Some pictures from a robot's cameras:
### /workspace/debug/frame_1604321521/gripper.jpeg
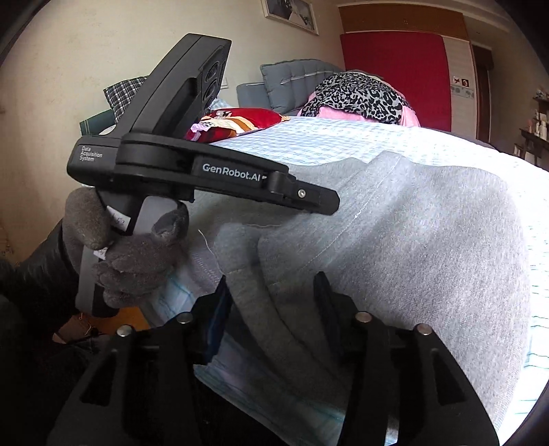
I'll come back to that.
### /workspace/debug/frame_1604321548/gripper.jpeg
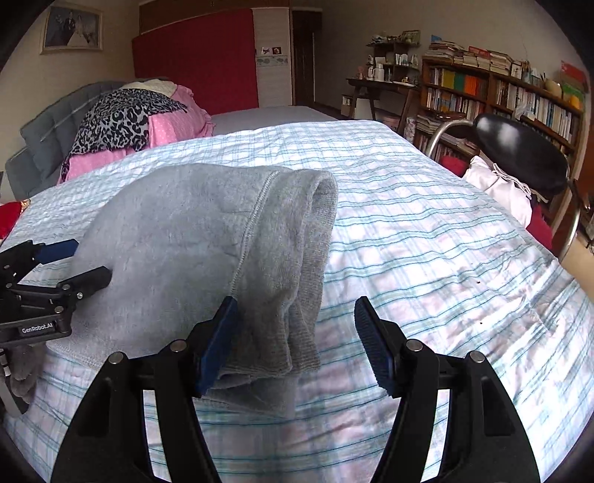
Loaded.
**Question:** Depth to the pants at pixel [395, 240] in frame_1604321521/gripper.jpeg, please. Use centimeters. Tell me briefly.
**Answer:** 12.5cm from the camera.

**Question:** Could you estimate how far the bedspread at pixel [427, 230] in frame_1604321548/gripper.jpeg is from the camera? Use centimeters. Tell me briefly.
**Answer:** Somewhere near 23.2cm.

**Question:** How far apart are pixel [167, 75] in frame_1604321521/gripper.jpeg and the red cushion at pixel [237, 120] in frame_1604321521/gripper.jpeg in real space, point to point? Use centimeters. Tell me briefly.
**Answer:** I get 71.6cm.

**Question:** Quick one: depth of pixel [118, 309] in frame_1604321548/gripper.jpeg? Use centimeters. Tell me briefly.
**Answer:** Depth: 13.1cm.

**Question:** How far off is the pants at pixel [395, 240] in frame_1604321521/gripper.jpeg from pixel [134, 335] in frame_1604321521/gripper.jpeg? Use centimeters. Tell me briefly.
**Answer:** Somewhere around 15.5cm.

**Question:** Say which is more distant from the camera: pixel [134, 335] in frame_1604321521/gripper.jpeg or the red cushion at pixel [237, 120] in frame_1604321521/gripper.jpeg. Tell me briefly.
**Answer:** The red cushion at pixel [237, 120] in frame_1604321521/gripper.jpeg is the more distant one.

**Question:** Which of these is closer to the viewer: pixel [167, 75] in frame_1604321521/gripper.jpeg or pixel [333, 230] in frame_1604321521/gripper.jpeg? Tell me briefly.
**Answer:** Pixel [167, 75] in frame_1604321521/gripper.jpeg is nearer.

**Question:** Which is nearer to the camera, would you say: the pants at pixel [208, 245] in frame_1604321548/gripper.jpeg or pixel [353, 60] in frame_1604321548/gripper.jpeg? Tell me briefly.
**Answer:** I'd say the pants at pixel [208, 245] in frame_1604321548/gripper.jpeg.

